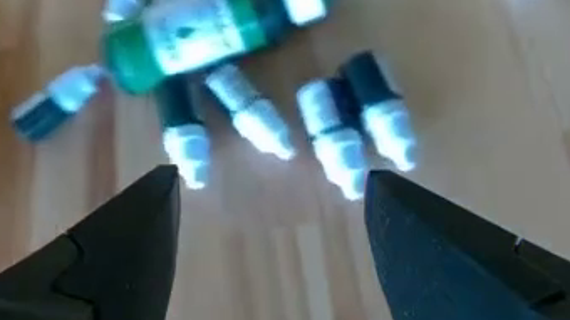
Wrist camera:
viewer distance to the fat green-labelled bottle at <215, 30>:
23.7 cm
the fat green-labelled bottle at <215, 30> left-right relation to gripper:
left
